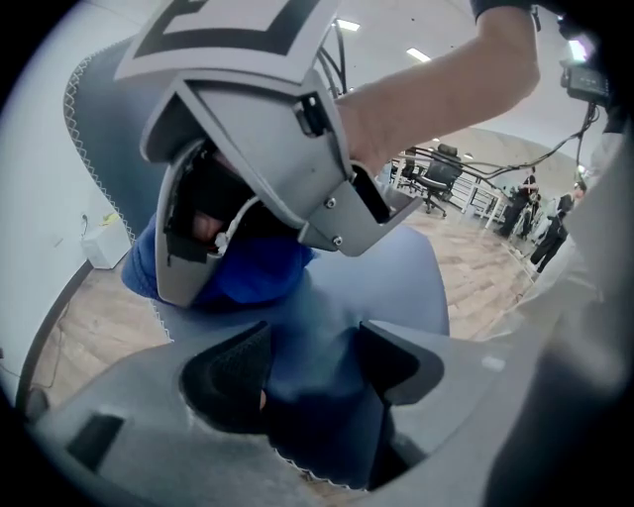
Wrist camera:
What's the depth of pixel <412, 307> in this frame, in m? 0.137
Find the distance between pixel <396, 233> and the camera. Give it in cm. 27.6
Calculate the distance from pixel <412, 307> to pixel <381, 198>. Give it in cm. 11.7
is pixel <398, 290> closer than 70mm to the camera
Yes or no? no
